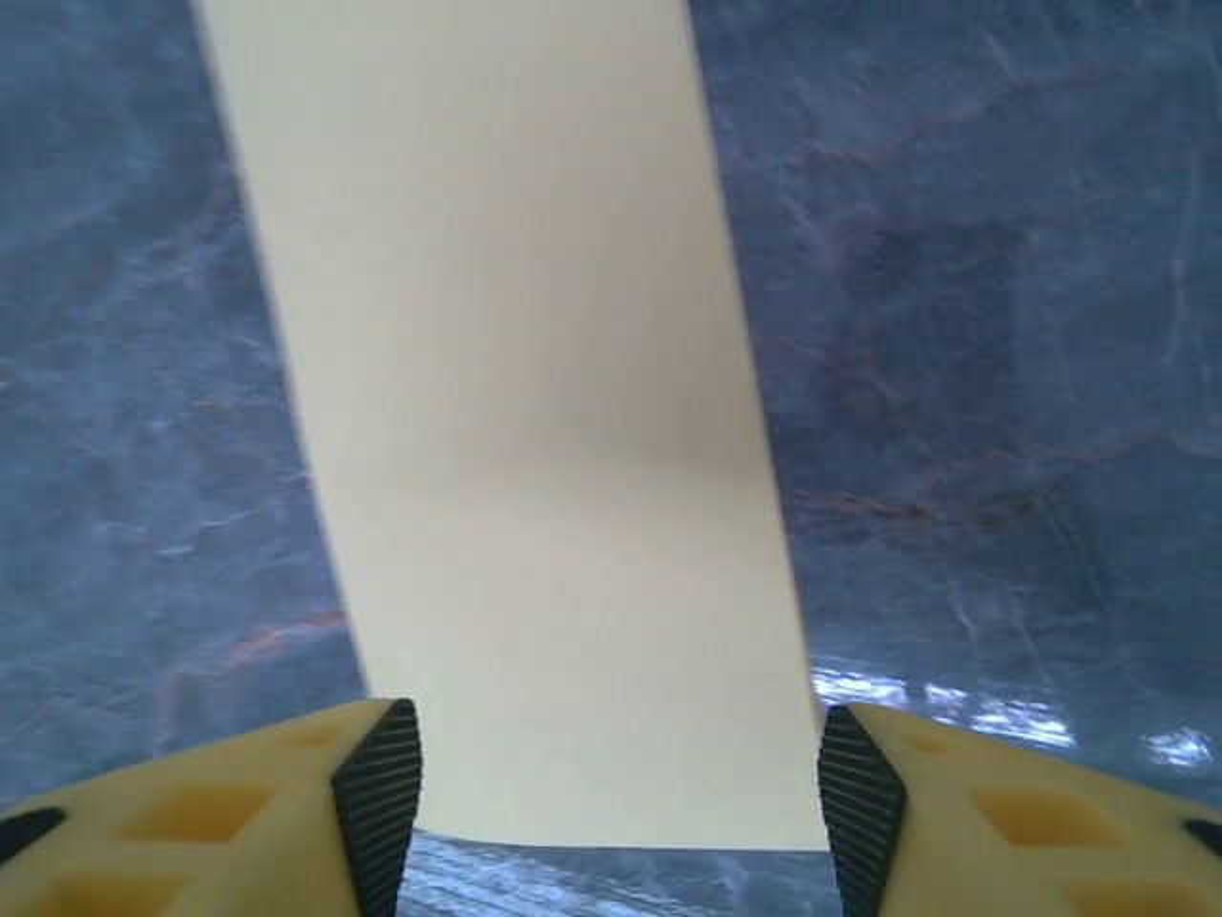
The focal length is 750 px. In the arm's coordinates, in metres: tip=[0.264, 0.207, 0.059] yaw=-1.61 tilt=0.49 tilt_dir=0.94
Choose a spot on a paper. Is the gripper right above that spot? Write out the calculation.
Paper: pixel (518, 402)
Where the gripper would land: (719, 609)
Error right in the picture ≈ -0.039 m
Error up in the picture ≈ 0.035 m
Picture right, in the arm's axes = (cos(yaw), sin(yaw)) = (cos(-1.61), sin(-1.61)) = (-0.039, -0.999)
Picture up, in the arm's axes = (-sin(yaw), cos(yaw)) = (0.999, -0.039)
Move = error right * picture right + error up * picture up = -0.039 * (-0.039, -0.999) + 0.035 * (0.999, -0.039) = (0.036, 0.038) m
New position = tip + move = (0.264, 0.207) + (0.036, 0.038) = (0.300, 0.245) m
Length of the move = sqrt(0.036^2 + 0.038^2) = 0.052 m
Lined up (within 0.02 m)? 0.052 >= 0.02, so no
